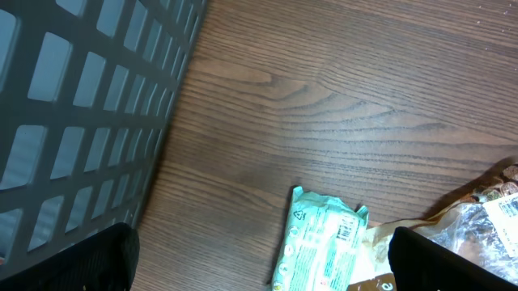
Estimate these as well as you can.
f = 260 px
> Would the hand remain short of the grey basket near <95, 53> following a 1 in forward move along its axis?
Yes
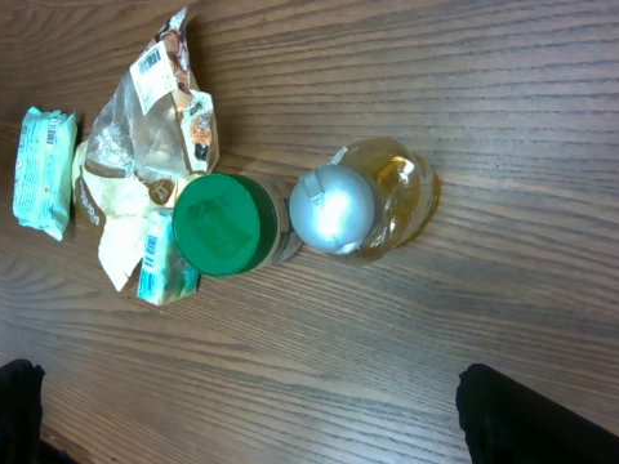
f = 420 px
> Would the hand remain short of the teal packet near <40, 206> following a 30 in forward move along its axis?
No
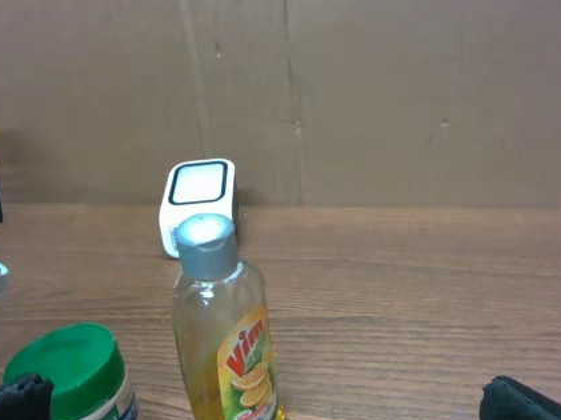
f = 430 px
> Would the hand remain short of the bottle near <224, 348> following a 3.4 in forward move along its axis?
Yes
